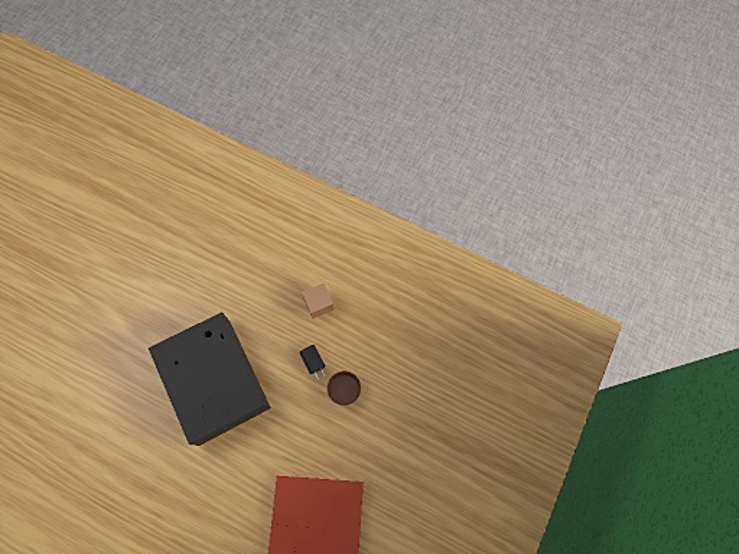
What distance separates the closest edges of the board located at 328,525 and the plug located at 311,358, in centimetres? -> About 16 cm
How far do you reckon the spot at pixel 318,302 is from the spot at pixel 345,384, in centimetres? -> About 15 cm
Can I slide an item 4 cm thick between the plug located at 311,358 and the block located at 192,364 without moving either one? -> Yes
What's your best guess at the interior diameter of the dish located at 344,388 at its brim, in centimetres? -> About 6 cm
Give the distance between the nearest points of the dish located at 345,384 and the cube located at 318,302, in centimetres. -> About 11 cm
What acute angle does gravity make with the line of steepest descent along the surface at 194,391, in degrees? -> About 90°
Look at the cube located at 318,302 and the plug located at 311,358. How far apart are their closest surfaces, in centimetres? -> About 5 cm
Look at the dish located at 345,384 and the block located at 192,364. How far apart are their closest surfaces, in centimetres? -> About 10 cm
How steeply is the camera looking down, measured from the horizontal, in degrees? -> About 72°
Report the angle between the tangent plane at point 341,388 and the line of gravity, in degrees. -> About 90°
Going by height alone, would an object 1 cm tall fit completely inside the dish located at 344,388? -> Yes
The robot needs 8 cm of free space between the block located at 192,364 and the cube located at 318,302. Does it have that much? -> Yes
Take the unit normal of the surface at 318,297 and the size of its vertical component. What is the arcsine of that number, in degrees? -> About 90°
